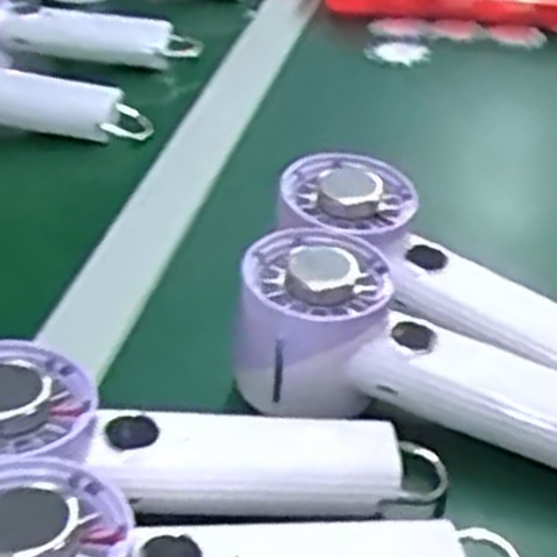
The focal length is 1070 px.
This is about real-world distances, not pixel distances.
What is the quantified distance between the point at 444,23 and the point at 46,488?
1.868 feet

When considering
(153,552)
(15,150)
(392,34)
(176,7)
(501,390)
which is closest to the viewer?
(153,552)

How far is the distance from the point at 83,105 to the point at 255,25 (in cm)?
21.2

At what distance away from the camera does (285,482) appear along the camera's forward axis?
0.400 metres

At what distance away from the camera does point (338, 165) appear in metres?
0.514

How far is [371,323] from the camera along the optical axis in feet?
1.417

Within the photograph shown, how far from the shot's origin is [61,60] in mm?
765

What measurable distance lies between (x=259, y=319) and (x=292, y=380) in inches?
1.13

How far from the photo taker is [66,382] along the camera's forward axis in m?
0.396

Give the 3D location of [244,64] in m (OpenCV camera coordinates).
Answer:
(-0.024, -0.157, 0.805)

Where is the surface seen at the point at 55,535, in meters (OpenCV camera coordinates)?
(-0.067, 0.078, 0.324)

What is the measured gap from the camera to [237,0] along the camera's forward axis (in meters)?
0.918

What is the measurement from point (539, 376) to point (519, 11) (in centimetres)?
45.3

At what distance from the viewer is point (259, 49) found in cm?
82.8

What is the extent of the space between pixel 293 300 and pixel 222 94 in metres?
0.351

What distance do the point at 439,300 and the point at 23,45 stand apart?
42.8 cm

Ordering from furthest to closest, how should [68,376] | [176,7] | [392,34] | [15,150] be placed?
[176,7], [392,34], [15,150], [68,376]

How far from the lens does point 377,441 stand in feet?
1.365

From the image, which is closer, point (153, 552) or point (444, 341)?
point (153, 552)

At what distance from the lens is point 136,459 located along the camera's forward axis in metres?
0.386

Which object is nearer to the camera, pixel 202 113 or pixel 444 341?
pixel 444 341

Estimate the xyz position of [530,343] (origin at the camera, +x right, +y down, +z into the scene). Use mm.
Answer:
(108, 28, 451)

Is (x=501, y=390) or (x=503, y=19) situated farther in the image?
(x=503, y=19)
